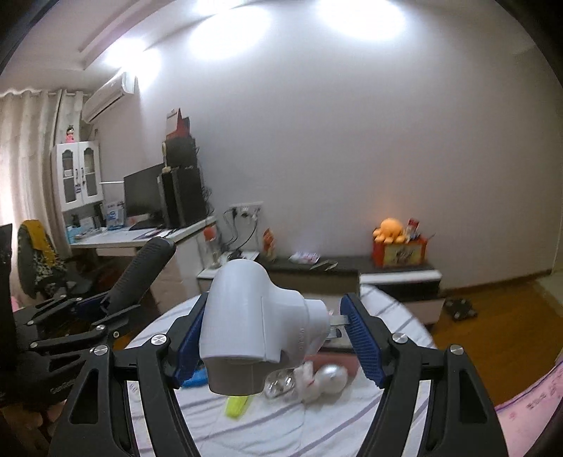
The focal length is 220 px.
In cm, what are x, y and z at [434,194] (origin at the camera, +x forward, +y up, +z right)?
(115.1, 31.1, 105.5)

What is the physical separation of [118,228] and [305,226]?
1744 mm

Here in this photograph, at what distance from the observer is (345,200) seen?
130.8cm

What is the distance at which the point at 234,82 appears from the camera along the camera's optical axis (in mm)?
1194

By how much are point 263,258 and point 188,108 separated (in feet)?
4.144

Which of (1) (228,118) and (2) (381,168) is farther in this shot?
(1) (228,118)

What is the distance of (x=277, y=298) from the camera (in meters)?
0.090

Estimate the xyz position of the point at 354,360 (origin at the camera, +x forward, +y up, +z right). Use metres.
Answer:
(0.241, -0.158, 0.102)

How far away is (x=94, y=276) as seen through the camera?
4.780ft

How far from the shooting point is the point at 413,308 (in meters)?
1.020

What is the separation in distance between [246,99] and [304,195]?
777mm

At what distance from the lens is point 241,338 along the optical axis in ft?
0.225

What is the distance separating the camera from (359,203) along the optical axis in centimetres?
129.4

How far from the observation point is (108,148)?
5.193ft

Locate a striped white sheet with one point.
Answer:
[317,432]

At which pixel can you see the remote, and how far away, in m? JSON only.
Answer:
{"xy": [144, 271], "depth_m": 0.152}

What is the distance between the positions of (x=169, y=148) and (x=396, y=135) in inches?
55.98

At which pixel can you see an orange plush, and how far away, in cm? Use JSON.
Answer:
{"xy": [389, 229], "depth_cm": 111.7}

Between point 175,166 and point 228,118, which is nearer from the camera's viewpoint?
point 175,166
